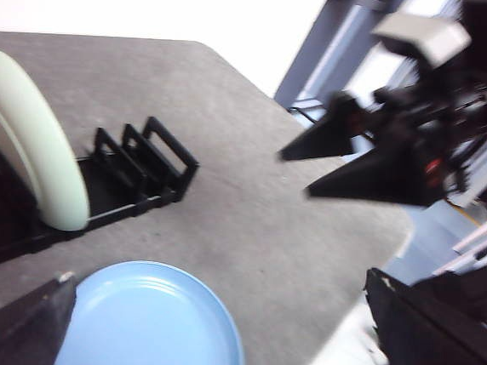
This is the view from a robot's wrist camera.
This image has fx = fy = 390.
If the green plate at (32, 138) slid sideways at a constant speed, which way, left or right, would get it out of the photo sooner? left
To group a napkin with the rack at (134, 167), which side of the photo, right or left, should it be placed on? left
